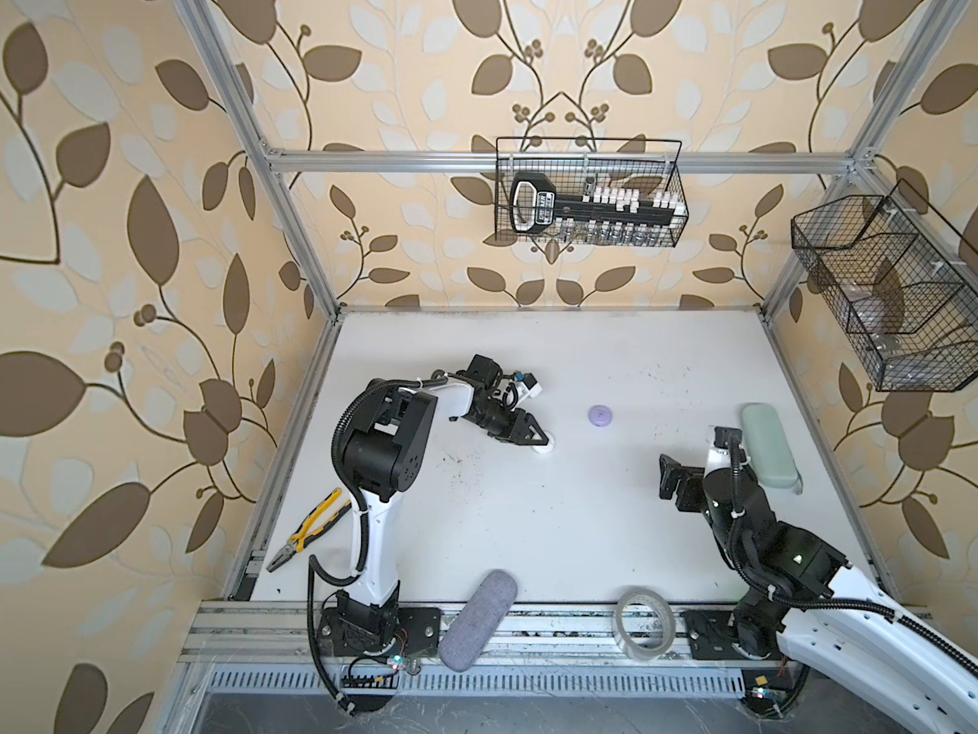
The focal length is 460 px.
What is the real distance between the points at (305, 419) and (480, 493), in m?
0.450
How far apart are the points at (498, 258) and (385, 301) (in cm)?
34.7
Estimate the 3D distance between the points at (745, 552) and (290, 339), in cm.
101.1
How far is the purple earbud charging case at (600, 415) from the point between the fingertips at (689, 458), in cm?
24.5
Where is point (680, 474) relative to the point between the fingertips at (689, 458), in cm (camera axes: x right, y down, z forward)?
-4.4, 0.6, -8.4
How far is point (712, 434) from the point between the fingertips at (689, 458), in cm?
11.4
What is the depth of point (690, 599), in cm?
79.1
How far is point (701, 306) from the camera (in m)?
1.249
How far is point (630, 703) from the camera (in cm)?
69.6
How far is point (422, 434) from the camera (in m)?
0.581
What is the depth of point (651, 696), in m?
0.702
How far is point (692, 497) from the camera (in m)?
0.700
